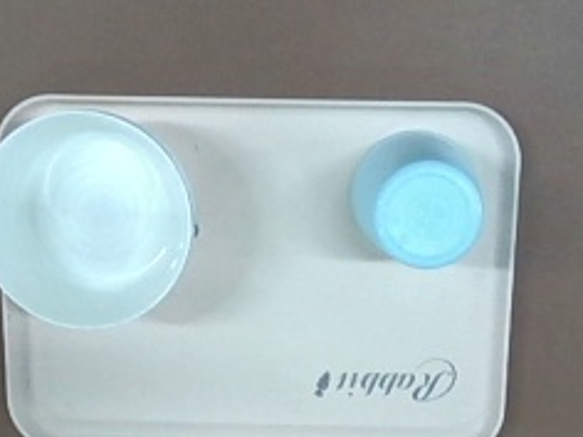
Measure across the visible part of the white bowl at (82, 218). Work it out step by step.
True span ≈ 11.9 cm
Edges: (83, 112), (83, 327)
Span in pixels = 327 - 112 = 215 px
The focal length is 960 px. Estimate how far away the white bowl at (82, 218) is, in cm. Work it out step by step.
Depth = focal length × true span / span in pixels = 960 × 11.9 / 215 = 53.1 cm
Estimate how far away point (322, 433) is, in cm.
60.2
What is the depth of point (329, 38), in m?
0.553
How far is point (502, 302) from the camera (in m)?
0.583
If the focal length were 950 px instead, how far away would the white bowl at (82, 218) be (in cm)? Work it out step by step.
Depth = focal length × true span / span in pixels = 950 × 11.9 / 215 = 52.6 cm
